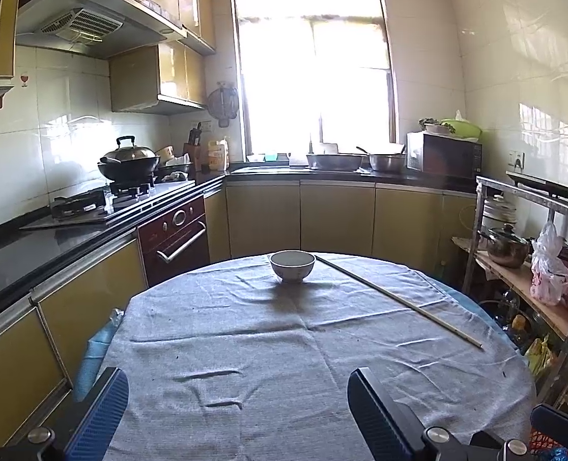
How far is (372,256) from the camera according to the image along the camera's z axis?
5.857ft

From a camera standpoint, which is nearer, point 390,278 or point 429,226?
point 390,278

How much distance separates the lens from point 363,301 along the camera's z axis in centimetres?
68.8

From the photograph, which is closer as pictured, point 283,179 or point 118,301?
point 118,301

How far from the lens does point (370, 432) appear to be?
85mm

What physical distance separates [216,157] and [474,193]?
171.6cm

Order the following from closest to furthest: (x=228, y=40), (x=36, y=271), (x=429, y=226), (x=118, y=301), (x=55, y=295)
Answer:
(x=36, y=271), (x=55, y=295), (x=118, y=301), (x=429, y=226), (x=228, y=40)

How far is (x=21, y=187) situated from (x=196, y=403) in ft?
3.670

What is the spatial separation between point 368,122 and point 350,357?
2.107m

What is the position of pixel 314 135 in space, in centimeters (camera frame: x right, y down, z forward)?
(24.1, -72.4, 228.9)

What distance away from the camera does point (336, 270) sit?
0.854m

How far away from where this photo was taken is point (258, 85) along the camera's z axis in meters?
2.211

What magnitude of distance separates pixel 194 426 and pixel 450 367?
434 millimetres

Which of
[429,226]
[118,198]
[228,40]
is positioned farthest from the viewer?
[228,40]

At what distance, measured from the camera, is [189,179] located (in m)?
1.764

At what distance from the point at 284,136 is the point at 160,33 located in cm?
126.2

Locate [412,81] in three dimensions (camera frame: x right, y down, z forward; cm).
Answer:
(98.2, -113.9, 201.8)

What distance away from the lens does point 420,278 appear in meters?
0.804

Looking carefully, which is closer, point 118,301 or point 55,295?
point 55,295

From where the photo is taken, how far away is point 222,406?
0.383 m

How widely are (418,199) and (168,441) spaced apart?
1.712m

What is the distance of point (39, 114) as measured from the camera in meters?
0.962

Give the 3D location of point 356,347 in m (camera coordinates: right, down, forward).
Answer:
(0.134, 0.203, 0.520)
